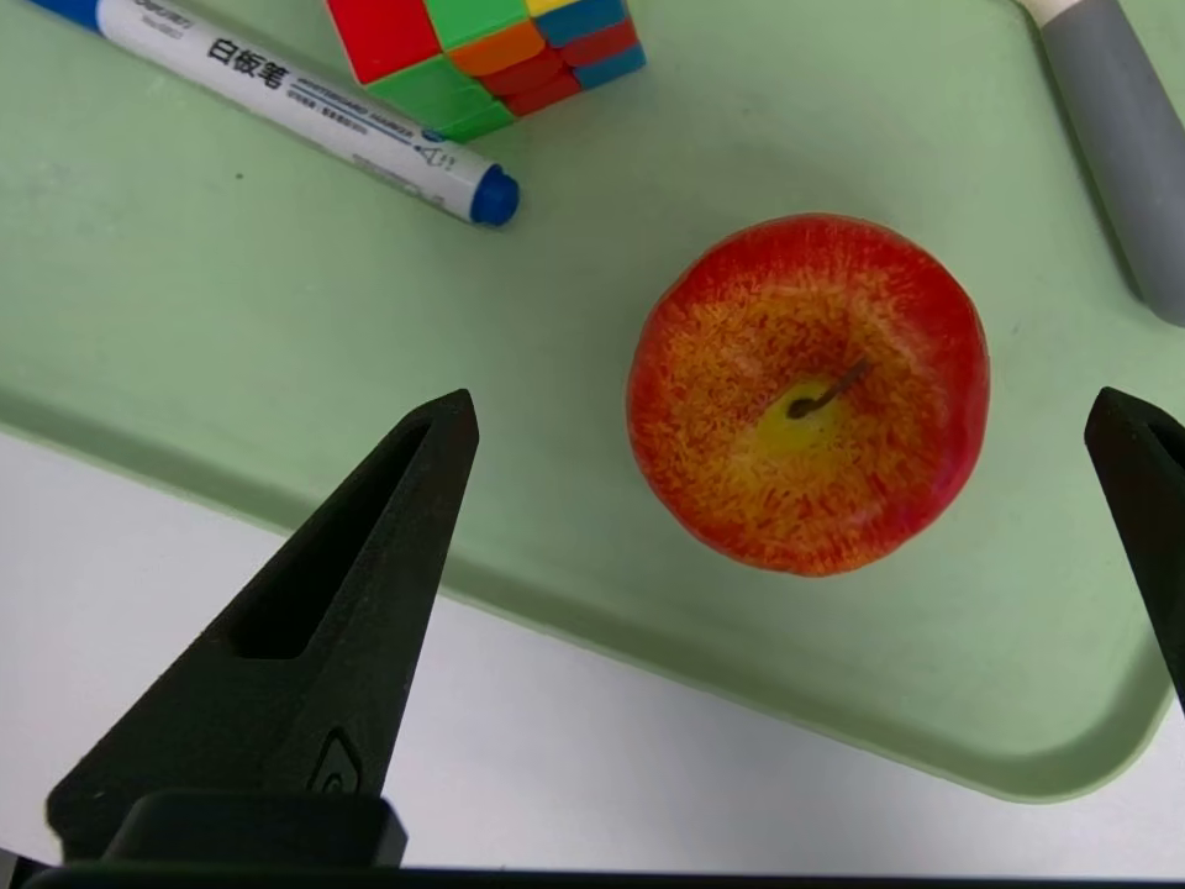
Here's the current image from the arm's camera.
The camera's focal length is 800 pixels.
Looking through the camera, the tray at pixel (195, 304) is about 22.0 cm away.
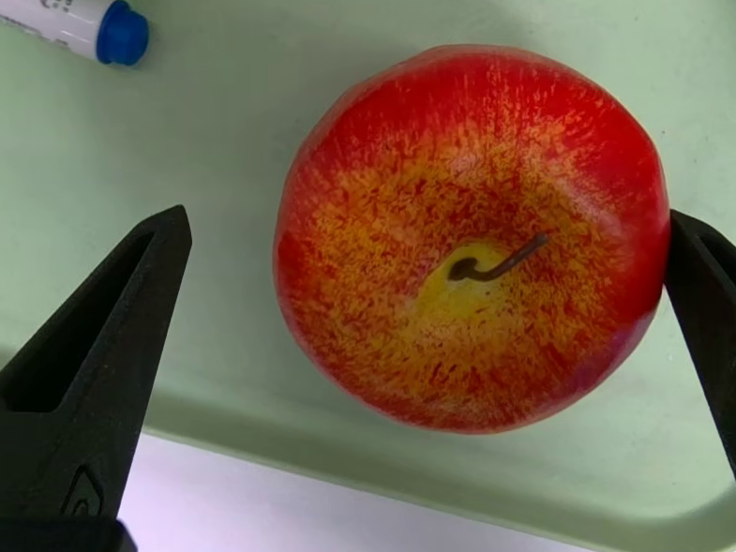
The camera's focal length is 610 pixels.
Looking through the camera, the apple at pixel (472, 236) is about 10.4 cm away.
